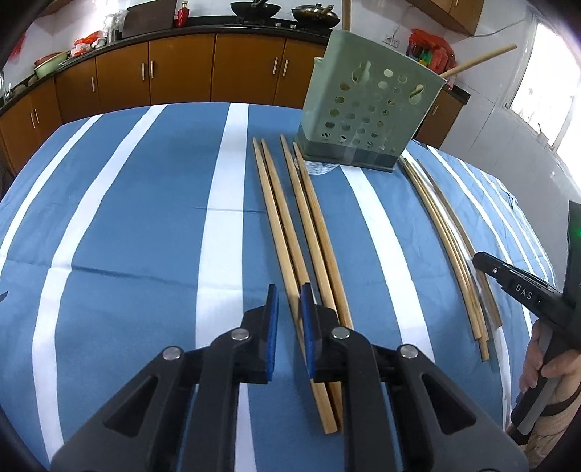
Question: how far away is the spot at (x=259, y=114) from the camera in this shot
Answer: 27.8 cm

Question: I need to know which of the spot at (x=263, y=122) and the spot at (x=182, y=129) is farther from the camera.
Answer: the spot at (x=263, y=122)

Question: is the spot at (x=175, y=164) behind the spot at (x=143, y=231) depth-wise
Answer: yes

